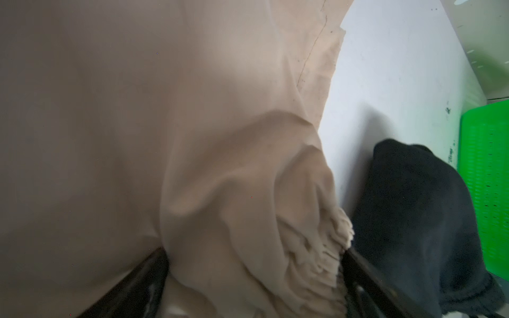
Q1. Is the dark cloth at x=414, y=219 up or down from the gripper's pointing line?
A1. Down.

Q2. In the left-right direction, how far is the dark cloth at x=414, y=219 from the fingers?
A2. Right: 131 mm.

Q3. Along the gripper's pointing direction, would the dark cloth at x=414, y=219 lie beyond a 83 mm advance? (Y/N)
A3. N.

